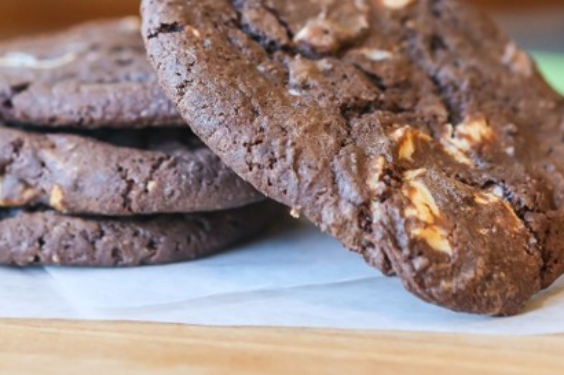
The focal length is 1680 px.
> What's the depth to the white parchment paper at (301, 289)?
29.6 cm
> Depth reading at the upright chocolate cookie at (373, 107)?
30.0 cm
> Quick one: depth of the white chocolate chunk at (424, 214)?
27.9 cm
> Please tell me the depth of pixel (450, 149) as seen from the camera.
30.2 cm
